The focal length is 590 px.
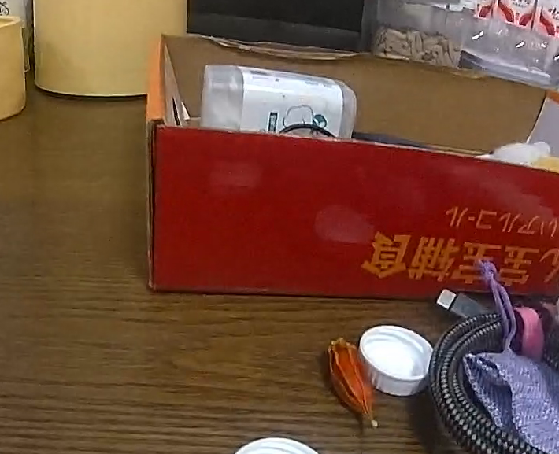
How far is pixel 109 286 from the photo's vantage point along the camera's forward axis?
23.7cm

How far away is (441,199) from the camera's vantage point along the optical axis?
230 millimetres

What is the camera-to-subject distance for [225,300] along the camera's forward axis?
0.780 feet

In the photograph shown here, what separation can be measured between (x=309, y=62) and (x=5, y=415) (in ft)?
1.099

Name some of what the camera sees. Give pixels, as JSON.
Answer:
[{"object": "coiled cable", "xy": [475, 420]}]

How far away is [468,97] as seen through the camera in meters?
0.456

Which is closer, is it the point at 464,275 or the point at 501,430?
the point at 501,430

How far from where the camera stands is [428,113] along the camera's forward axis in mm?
458

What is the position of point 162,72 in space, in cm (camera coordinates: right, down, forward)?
(-5.9, -8.3, 30.1)

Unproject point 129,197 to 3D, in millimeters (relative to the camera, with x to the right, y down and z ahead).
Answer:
(-81, -17, 315)

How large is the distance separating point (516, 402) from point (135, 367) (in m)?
0.131

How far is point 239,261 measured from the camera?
0.761 ft

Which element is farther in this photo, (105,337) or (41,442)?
(105,337)

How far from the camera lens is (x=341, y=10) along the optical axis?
606 mm

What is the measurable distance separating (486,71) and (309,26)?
0.688 ft

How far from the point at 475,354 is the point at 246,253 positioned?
0.095 meters

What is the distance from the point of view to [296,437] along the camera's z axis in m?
0.177

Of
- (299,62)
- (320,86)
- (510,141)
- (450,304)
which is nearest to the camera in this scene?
(450,304)
